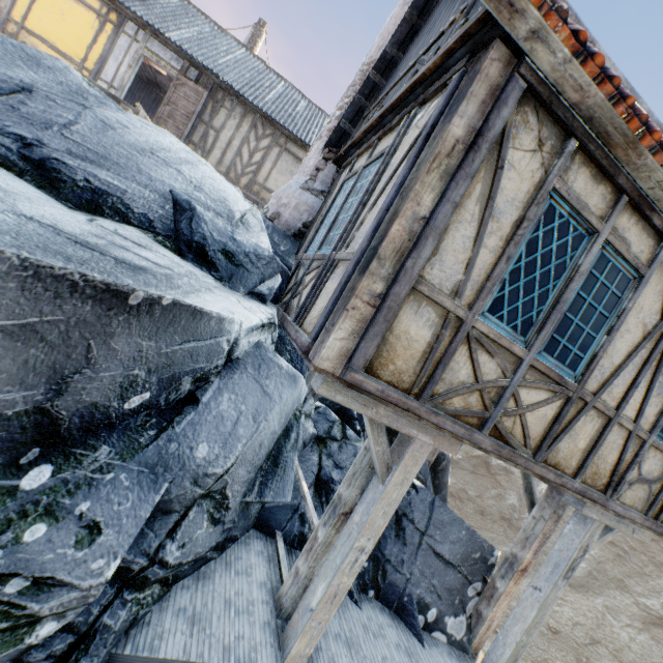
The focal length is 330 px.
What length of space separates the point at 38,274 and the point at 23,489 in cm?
160

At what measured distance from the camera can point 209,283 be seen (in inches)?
139

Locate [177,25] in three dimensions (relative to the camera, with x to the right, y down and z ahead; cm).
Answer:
(-557, -1108, 1200)

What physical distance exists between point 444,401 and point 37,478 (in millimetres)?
3293

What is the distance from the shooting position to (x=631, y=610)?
1711cm

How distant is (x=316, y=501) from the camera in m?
5.66

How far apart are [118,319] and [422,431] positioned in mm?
2846

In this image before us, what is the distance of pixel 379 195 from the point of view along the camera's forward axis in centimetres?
336

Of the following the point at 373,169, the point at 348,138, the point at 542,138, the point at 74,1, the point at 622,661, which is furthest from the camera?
the point at 622,661

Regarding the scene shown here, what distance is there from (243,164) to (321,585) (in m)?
13.8

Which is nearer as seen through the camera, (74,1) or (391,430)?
(391,430)

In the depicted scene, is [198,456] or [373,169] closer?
[198,456]

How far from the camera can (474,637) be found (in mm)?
5086

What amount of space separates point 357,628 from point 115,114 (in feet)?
24.0

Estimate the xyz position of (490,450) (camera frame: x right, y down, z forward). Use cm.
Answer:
(165, 123, 344)

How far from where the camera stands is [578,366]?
142 inches

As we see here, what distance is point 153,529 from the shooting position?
2.90 meters

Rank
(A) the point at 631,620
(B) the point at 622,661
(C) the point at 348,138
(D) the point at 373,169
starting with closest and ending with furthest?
(D) the point at 373,169, (C) the point at 348,138, (B) the point at 622,661, (A) the point at 631,620

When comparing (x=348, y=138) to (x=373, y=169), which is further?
(x=348, y=138)

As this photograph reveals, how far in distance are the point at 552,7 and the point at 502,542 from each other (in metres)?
24.7

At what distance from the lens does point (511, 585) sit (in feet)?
16.6

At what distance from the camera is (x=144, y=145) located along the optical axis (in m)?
4.11

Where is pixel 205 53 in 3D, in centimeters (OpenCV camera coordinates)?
(-462, -1021, 1216)
